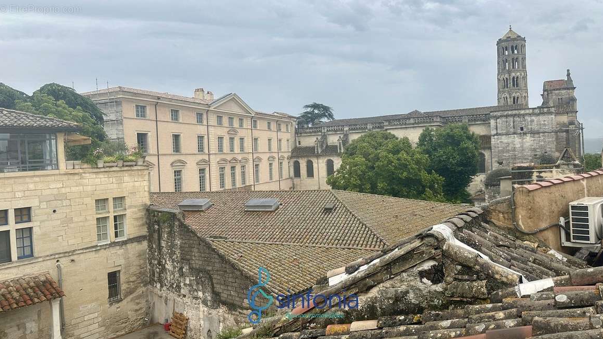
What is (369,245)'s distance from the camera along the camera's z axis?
1496 cm

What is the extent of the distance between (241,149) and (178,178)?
411 inches

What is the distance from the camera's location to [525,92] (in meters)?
66.4

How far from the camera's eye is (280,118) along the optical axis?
56.4m

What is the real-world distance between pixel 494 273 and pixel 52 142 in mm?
16752

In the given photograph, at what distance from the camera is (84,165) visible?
57.1ft

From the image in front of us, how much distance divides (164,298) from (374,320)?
15.6 meters

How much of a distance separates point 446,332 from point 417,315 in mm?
590

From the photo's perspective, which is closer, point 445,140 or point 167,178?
point 167,178

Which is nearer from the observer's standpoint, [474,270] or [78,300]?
[474,270]

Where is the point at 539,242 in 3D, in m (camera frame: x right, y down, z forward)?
(3.95, 1.21, 7.20)

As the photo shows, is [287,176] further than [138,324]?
Yes

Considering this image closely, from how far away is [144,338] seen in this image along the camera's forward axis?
17462 millimetres

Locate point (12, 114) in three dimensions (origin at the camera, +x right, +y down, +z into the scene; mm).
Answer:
(-10515, -2018, 15882)

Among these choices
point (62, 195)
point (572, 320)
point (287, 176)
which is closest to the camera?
point (572, 320)

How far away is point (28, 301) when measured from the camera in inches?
571

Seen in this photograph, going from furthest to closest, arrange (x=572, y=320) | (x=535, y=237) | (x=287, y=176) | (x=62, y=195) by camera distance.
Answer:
(x=287, y=176) → (x=62, y=195) → (x=535, y=237) → (x=572, y=320)

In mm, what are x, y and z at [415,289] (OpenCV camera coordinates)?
(1126, 1190, 4304)

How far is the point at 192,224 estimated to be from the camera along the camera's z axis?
1932 centimetres

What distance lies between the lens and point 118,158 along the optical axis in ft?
62.2

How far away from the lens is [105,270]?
17913 millimetres

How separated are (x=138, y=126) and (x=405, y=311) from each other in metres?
33.0

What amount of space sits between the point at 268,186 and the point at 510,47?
43.5m
